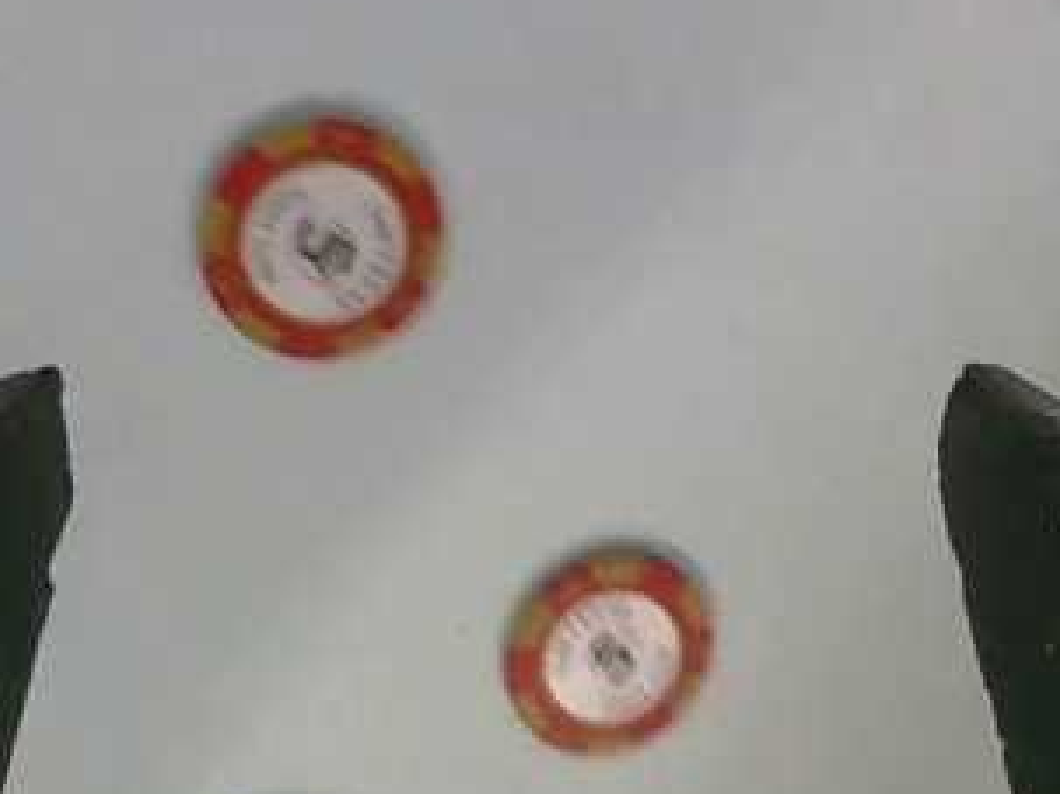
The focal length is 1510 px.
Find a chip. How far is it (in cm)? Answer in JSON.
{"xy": [323, 204], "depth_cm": 24.5}
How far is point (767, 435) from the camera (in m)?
0.279
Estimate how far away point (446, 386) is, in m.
0.259
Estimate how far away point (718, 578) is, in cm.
28.3
